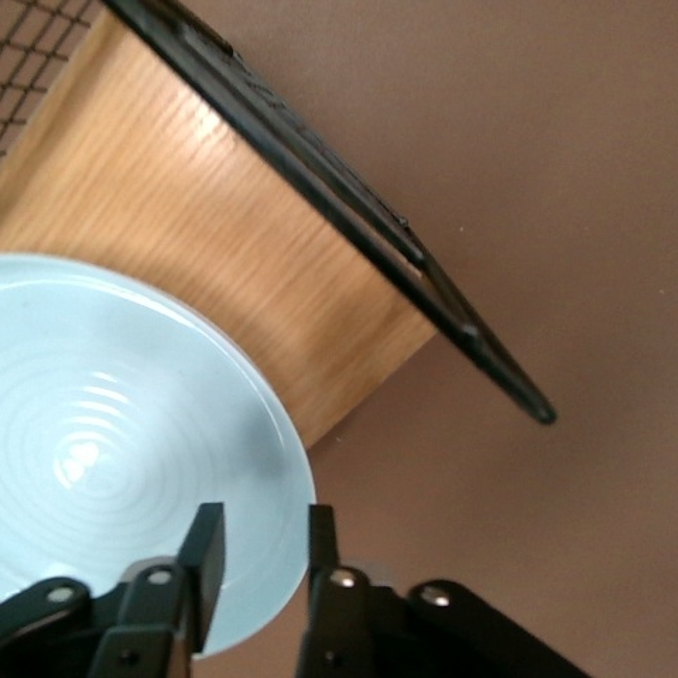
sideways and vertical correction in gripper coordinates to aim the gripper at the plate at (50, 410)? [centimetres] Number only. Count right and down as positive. (-8.4, -2.9)
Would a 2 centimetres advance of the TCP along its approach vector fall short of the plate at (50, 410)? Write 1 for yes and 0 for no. 1
